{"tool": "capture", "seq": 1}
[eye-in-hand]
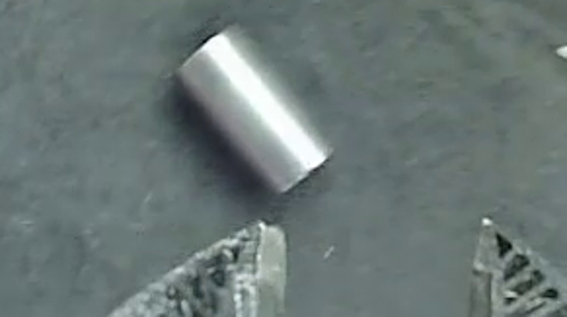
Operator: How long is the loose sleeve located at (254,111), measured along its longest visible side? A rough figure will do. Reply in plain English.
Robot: About 0.04 m, I think.
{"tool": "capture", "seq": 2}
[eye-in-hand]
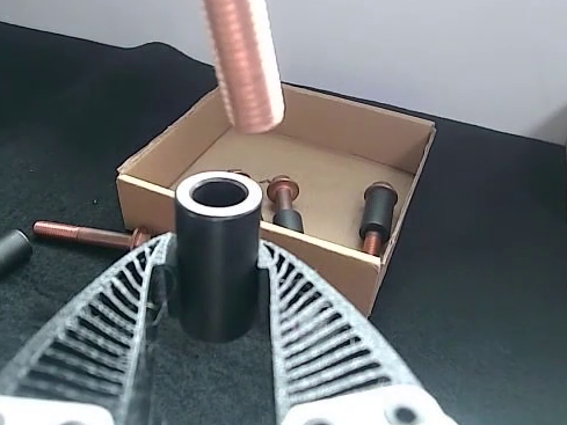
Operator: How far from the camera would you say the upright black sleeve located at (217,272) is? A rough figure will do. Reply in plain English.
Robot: Estimated at 0.11 m.
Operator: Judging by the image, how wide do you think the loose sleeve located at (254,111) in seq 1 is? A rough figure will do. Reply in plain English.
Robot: Approximately 0.02 m.
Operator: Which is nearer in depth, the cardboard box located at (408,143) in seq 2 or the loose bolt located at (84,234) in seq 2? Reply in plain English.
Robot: Closer: the loose bolt
